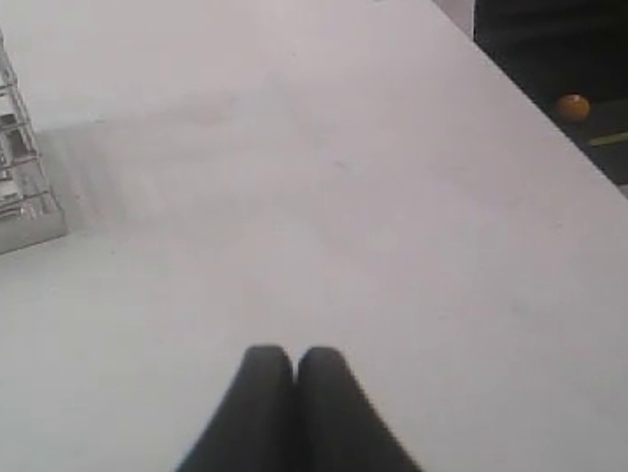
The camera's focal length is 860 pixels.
distance the spot at pixel (32,292) to the spot at pixel (406,460) (centimetres) = 30.9
shallower of the spot at pixel (549,83) and the spot at pixel (34,265) = spot at pixel (34,265)
estimated depth of the spot at pixel (169,443) (centimetres) = 29.9
closest between the spot at pixel (406,460) and the spot at pixel (32,292) = spot at pixel (406,460)
